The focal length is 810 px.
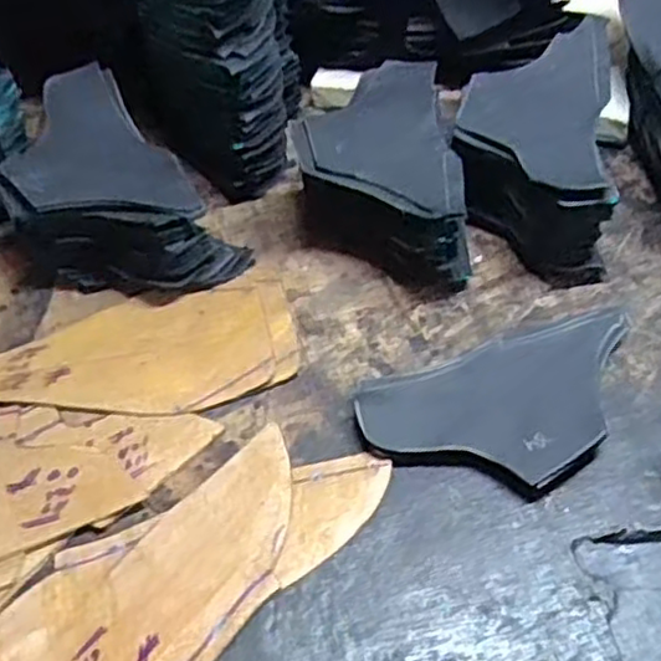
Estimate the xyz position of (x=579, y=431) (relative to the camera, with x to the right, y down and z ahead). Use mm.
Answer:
(119, 49, 384)

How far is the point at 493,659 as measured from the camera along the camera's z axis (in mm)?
327

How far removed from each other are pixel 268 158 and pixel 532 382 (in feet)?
0.755

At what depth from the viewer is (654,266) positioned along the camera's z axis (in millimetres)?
480

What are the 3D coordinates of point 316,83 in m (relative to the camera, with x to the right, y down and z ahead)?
(-0.010, -0.180, 0.601)

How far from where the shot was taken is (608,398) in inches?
16.21

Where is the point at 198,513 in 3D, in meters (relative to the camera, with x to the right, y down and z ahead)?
(-0.061, 0.085, 0.375)

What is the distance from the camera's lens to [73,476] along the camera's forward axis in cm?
39.2

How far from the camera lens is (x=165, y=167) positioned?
461mm

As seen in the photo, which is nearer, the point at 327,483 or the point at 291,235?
the point at 327,483

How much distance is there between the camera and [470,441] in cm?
38.7

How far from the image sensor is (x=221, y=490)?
1.260ft

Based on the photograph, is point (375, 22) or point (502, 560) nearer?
point (502, 560)

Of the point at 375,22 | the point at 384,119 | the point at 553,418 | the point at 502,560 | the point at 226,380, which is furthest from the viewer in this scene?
the point at 375,22

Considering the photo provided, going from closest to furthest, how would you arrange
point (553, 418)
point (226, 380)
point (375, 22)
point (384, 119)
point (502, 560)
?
point (502, 560) → point (553, 418) → point (226, 380) → point (384, 119) → point (375, 22)

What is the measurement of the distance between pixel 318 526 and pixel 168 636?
0.080m

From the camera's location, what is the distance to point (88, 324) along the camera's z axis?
1.523 ft

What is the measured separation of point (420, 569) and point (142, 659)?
0.123m

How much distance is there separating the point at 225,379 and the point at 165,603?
0.408 ft

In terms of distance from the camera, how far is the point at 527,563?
35.4 cm

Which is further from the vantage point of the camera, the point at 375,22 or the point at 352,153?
the point at 375,22

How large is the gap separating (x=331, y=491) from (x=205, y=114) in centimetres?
25.5

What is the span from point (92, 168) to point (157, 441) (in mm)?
157
